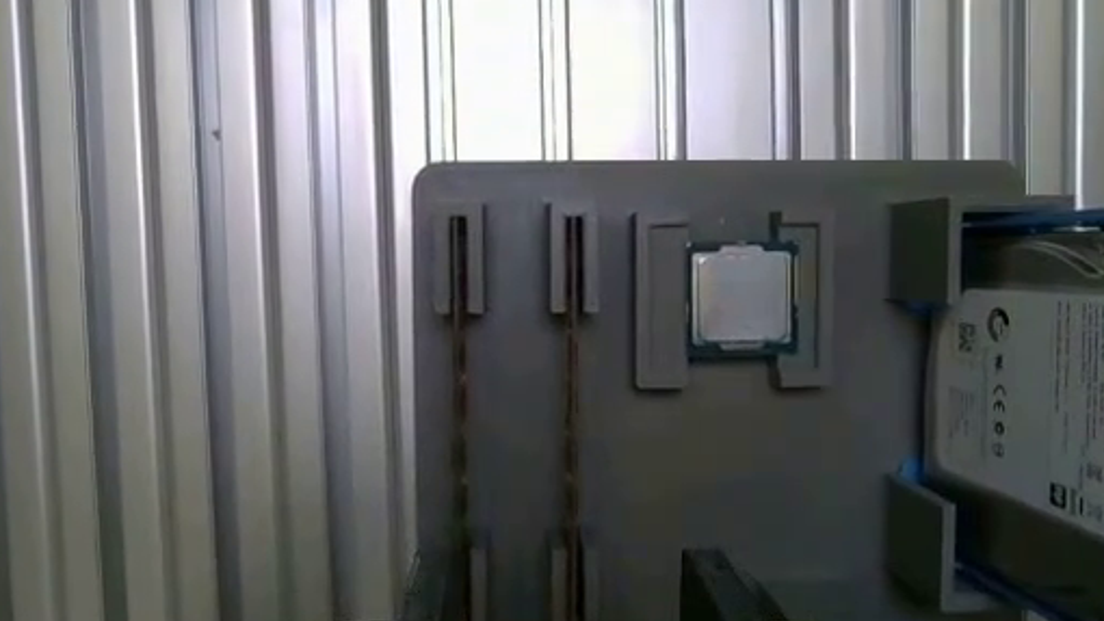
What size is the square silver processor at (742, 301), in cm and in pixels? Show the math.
Actual span ~ 3.3 cm
Opposite edges: (742, 245), (742, 349)
Span in pixels = 349 - 245 = 104 px
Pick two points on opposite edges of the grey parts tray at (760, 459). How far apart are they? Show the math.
Actual span ~ 17.0 cm
Opposite edges: (418, 447), (918, 447)
Span in pixels = 918 - 418 = 500 px
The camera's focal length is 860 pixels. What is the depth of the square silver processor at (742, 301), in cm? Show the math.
Distance = focal length * actual span / span in pixels = 860 * 3.3 / 104 = 27.3 cm
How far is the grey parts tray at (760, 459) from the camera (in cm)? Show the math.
Distance = focal length * actual span / span in pixels = 860 * 17.0 / 500 = 29.2 cm
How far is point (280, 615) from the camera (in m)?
0.30
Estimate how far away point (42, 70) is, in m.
0.29
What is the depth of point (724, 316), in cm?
27.5
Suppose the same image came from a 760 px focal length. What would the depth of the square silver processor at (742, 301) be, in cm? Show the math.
Distance = focal length * actual span / span in pixels = 760 * 3.3 / 104 = 24.1 cm
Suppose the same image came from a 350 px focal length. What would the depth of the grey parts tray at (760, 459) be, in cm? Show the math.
Distance = focal length * actual span / span in pixels = 350 * 17.0 / 500 = 11.9 cm
